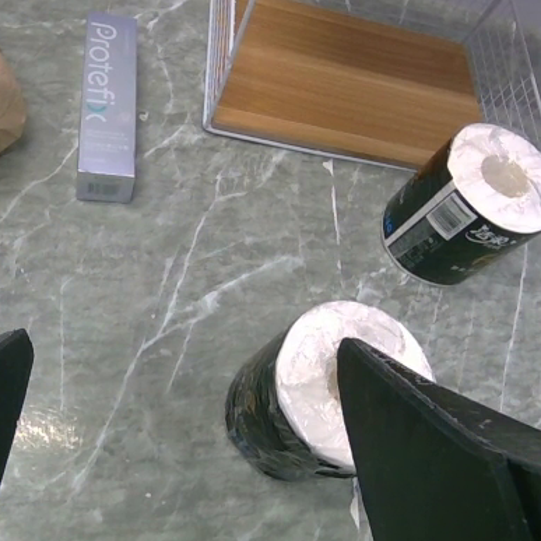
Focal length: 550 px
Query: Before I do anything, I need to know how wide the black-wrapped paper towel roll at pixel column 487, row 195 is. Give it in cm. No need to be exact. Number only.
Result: 9
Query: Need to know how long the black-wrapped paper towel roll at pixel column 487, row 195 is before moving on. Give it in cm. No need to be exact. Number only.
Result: 14
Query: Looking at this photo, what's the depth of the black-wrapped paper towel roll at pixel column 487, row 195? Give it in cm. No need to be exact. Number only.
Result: 40
